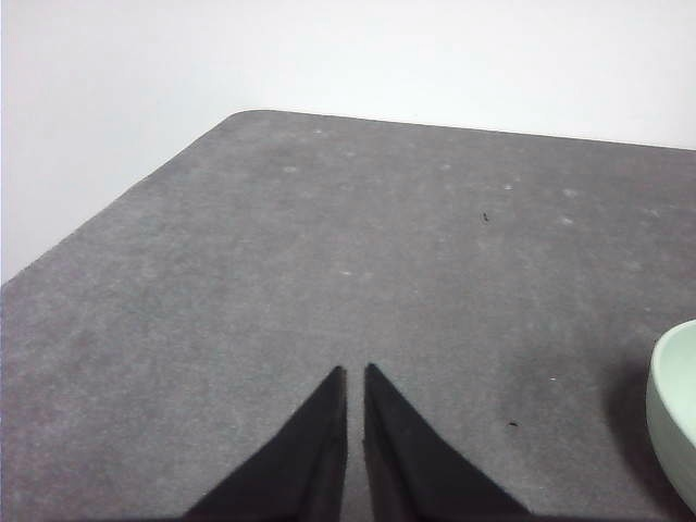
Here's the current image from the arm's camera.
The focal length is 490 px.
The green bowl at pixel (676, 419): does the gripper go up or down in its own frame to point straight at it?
Down
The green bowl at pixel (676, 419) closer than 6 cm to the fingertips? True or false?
False
